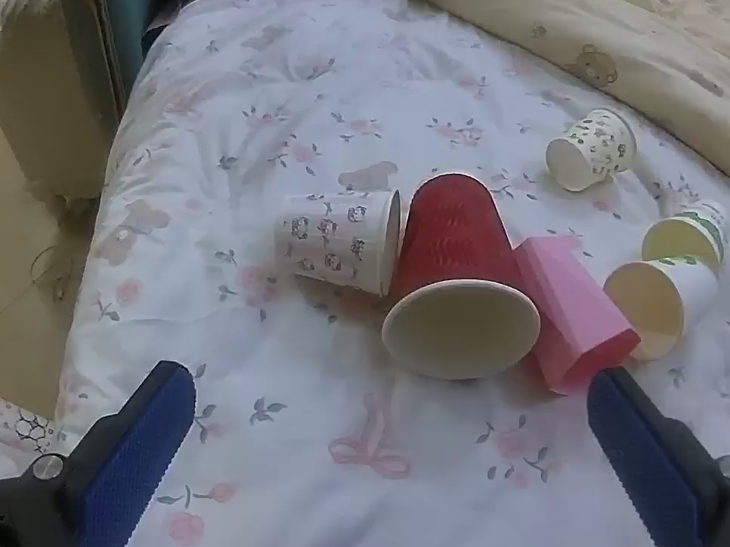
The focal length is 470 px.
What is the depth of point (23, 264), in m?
0.83
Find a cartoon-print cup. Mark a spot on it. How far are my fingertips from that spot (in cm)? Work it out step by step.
Where the fingertips would meet: at (389, 356), depth ≈ 13.1 cm
Cartoon-print cup: at (338, 242), depth ≈ 27.8 cm
Forward = object depth − fingertip depth = 27.8 − 13.1 = 14.7 cm
Right of the fingertips ≈ -3.1 cm
Down from the fingertips ≈ -3.1 cm
Total distance = √(forward² + right² + down²) = √(14.7² + (-3.1)² + (-3.1)²) = 15.3 cm
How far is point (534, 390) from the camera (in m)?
0.28
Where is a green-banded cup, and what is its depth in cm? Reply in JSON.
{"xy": [689, 237], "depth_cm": 30.9}
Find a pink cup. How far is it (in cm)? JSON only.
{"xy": [573, 317], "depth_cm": 25.6}
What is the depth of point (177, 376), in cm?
9.7
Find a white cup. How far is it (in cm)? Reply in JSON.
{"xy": [663, 301], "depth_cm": 26.8}
